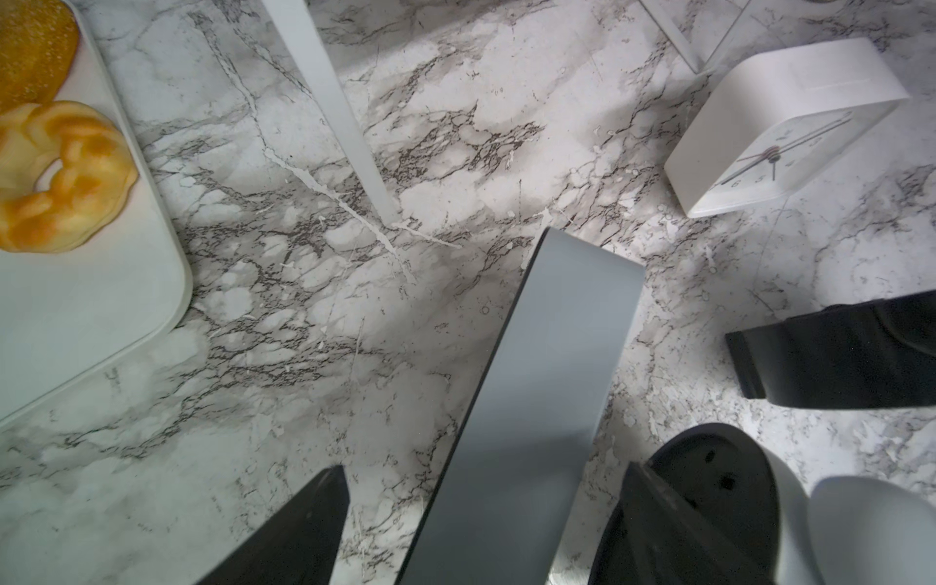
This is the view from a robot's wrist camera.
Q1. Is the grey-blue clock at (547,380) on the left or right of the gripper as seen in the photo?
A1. Right.

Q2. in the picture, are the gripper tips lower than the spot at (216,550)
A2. No.

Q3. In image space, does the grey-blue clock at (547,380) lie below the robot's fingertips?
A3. No.

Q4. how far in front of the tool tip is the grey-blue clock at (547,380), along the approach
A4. 2.5 centimeters.

